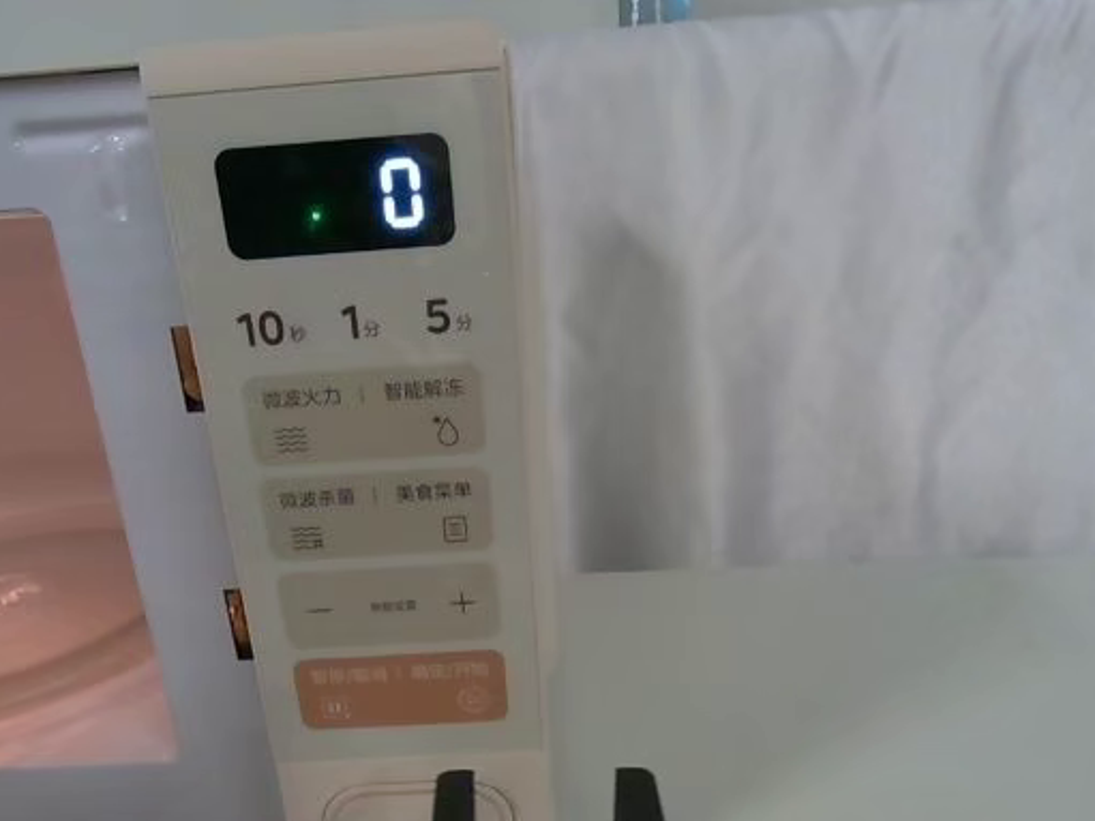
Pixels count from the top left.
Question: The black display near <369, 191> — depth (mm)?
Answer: 189 millimeters

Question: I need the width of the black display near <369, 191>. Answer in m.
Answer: 0.023 meters

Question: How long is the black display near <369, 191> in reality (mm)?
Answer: 51 millimeters

